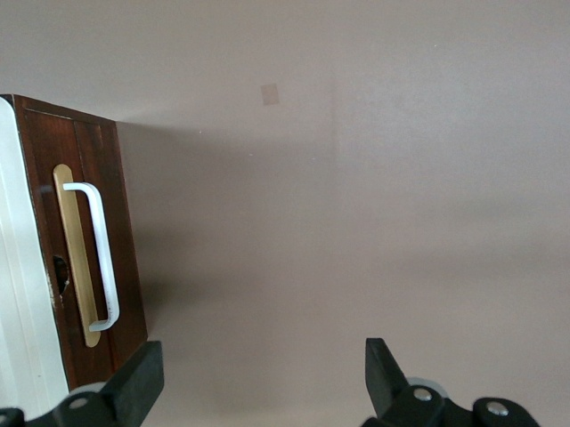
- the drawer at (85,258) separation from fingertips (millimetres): 311
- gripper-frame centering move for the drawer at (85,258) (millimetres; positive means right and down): [-214, 30]
